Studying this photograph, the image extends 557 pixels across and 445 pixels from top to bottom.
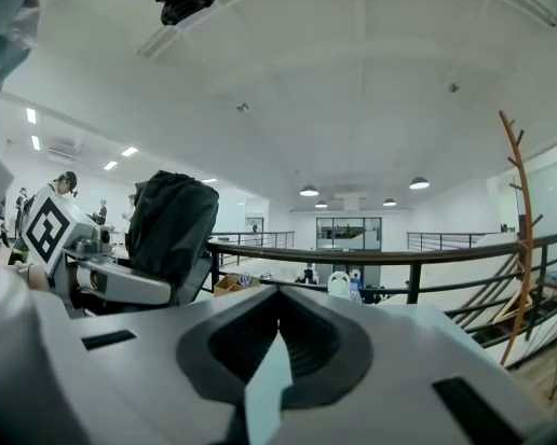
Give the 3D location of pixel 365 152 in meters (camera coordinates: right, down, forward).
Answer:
(2.419, -1.910, 3.909)

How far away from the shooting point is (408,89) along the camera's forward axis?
182.9cm

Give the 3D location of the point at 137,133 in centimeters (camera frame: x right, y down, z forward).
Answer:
(-190.2, -114.4, 157.6)

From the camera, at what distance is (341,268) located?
26.440 ft

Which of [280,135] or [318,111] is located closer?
[318,111]

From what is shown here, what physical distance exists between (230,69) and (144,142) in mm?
1744

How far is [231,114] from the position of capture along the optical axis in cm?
293.5

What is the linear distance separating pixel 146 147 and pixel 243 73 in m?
1.897

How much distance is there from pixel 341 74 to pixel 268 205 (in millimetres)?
4452

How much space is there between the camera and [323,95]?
2.382 meters

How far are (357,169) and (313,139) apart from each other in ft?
6.992

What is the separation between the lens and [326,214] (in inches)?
281.01

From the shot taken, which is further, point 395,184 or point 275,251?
point 395,184

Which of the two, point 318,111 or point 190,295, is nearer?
point 190,295

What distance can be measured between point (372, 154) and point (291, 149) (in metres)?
2.329

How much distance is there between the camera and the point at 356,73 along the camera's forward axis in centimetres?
183.0

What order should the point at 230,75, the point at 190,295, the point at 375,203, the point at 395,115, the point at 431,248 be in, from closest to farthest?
the point at 190,295, the point at 230,75, the point at 395,115, the point at 431,248, the point at 375,203

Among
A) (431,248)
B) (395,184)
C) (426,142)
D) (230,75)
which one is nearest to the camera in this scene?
(230,75)

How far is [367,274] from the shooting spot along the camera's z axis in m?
7.439

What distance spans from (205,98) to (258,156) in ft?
6.699

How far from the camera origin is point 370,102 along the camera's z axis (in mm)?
2357

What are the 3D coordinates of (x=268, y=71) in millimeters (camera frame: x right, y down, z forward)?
(-178, -2404, 1964)

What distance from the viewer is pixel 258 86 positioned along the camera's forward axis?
7.424 ft
